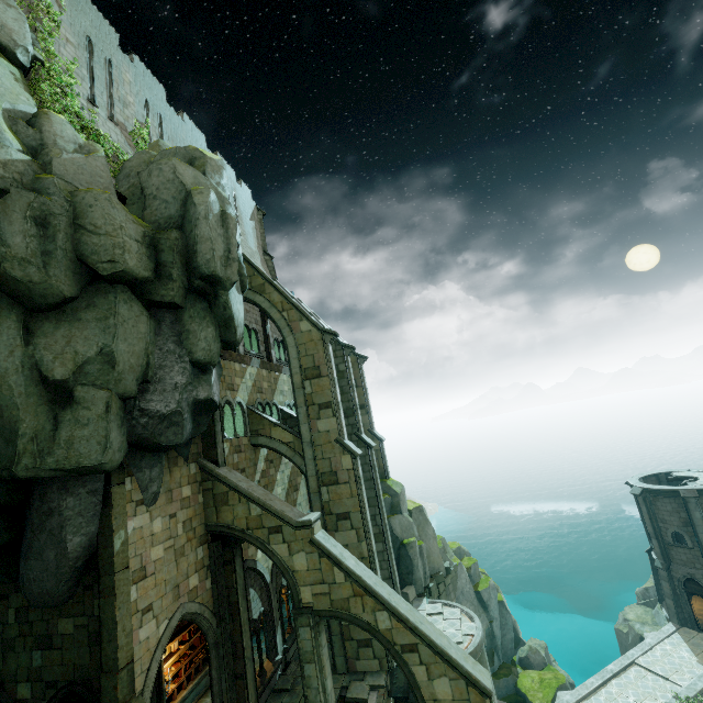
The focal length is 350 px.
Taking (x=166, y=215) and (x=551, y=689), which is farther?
(x=551, y=689)

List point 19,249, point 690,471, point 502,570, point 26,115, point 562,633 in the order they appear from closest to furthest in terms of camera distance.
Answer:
1. point 19,249
2. point 26,115
3. point 690,471
4. point 562,633
5. point 502,570

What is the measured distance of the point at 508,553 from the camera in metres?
79.0

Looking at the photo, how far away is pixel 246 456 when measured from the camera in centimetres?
1798

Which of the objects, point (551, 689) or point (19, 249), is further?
point (551, 689)

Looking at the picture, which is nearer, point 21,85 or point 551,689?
point 21,85

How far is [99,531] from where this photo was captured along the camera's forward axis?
1042cm

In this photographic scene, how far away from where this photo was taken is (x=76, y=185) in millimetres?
11047

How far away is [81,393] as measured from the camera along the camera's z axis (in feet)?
32.2

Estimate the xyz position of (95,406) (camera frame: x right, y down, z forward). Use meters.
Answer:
(-7.23, 1.56, 9.91)

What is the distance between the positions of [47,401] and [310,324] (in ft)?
37.6

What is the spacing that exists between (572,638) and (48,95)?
5701cm

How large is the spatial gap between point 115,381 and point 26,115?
30.0 feet

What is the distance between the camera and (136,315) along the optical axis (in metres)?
11.2

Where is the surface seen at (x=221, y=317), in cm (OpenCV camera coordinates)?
(-491, -126, 1325)

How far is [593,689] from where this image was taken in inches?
867

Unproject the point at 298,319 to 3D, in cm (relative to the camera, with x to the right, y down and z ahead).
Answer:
(-290, -176, 1912)

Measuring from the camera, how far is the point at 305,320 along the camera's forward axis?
19.0 meters

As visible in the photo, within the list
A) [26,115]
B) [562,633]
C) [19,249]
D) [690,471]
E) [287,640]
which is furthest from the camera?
[562,633]

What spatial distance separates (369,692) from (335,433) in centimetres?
1059

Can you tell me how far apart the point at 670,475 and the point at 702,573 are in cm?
798

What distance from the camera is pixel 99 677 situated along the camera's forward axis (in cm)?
966

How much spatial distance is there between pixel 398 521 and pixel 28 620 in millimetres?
18048
